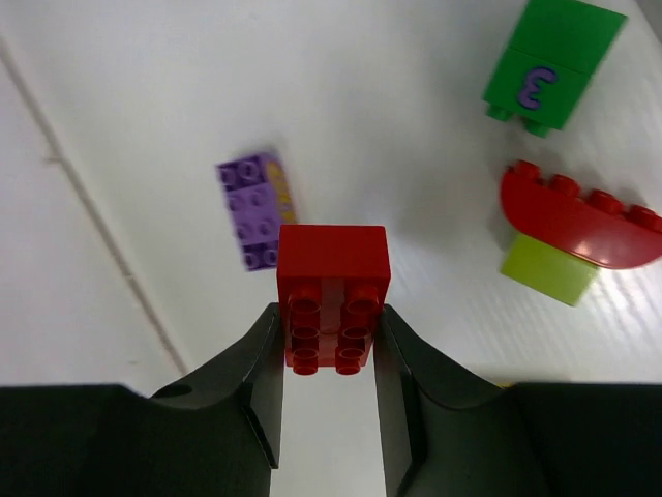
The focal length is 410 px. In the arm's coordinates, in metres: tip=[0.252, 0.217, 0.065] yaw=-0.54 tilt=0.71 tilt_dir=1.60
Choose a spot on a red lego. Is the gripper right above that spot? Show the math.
Red lego: pixel (334, 269)
Where the gripper would land: (330, 312)
Offset right in the image ≈ 0.015 m
Offset up in the image ≈ 0.026 m
Image right, in the arm's axes = (cos(yaw), sin(yaw)) = (cos(-0.54), sin(-0.54)) = (0.858, -0.514)
Image up, in the arm's axes = (-sin(yaw), cos(yaw)) = (0.514, 0.858)
Move = offset right * image right + offset up * image up = 0.015 * (0.858, -0.514) + 0.026 * (0.514, 0.858) = (0.026, 0.015) m
Target = tip + move = (0.252, 0.217) + (0.026, 0.015) = (0.278, 0.232) m
Length of the move = sqrt(0.026^2 + 0.015^2) = 0.030 m
Lined up (within 0.02 m)? 0.030 >= 0.02, so no
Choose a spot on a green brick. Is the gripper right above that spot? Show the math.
Green brick: pixel (560, 274)
Where the gripper would land: (330, 312)
Offset right in the image ≈ 0.076 m
Offset up in the image ≈ 0.009 m
Image right, in the arm's axes = (cos(yaw), sin(yaw)) = (cos(-0.54), sin(-0.54)) = (0.858, -0.514)
Image up, in the arm's axes = (-sin(yaw), cos(yaw)) = (0.514, 0.858)
Move = offset right * image right + offset up * image up = 0.076 * (0.858, -0.514) + 0.009 * (0.514, 0.858) = (0.070, -0.031) m
Target = tip + move = (0.252, 0.217) + (0.070, -0.031) = (0.322, 0.186) m
Length of the move = sqrt(0.070^2 + (-0.031)^2) = 0.077 m
Lined up (within 0.02 m)? 0.077 >= 0.02, so no
